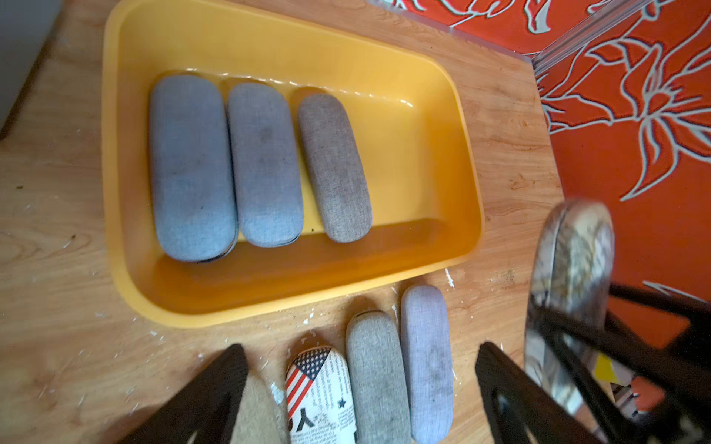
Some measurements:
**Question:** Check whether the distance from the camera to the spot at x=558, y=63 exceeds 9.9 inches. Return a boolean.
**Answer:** true

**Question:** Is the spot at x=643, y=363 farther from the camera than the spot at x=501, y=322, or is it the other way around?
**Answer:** the spot at x=501, y=322

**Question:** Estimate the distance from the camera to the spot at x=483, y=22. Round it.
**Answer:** 20 inches

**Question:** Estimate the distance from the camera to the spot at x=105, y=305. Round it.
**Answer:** 8 inches

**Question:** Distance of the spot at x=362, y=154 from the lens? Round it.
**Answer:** 13 inches

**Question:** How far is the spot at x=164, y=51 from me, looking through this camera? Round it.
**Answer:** 9 inches

